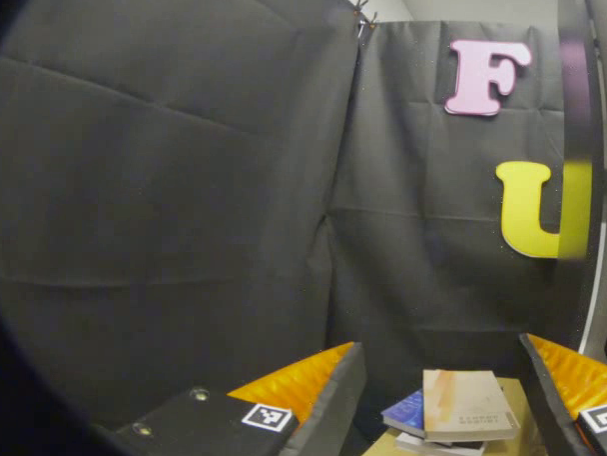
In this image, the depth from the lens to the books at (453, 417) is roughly 0.516 meters.
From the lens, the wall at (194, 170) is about 0.713 meters away.
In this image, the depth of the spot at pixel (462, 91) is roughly 0.900 meters.
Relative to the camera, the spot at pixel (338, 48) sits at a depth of 1.016 meters.
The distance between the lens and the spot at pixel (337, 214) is 1.074 meters.
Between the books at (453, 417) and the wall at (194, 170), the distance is 0.820 meters.
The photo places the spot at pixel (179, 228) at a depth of 0.701 meters.
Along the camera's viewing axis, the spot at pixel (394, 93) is 1.011 meters out.
